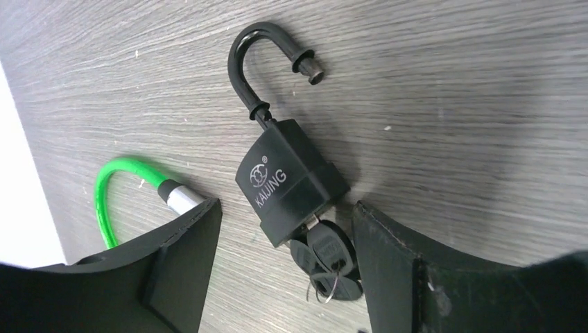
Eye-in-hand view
Cropping away the upper part of the picture bit by bit, which of the key at (329, 243) or the lock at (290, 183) is the last to remain? the key
Sweeping your gaze up the frame from its lower edge, which would you notice first, the lock or the key at (329, 243)? the key
